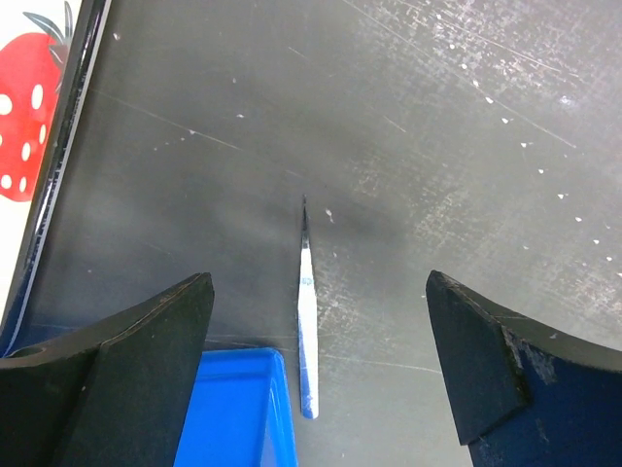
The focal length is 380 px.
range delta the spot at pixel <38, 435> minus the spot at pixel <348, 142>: -93 millimetres.
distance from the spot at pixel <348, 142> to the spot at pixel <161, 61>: 78 millimetres.
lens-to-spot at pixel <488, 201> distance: 165 millimetres.
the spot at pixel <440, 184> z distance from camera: 162 millimetres.
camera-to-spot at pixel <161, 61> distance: 143 millimetres.
